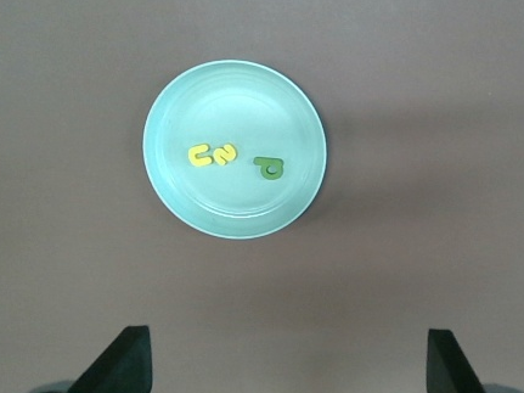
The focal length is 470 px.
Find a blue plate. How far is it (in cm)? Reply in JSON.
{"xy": [234, 136], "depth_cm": 52.7}
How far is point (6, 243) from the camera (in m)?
0.567
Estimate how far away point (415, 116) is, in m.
0.525
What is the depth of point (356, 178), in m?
0.542
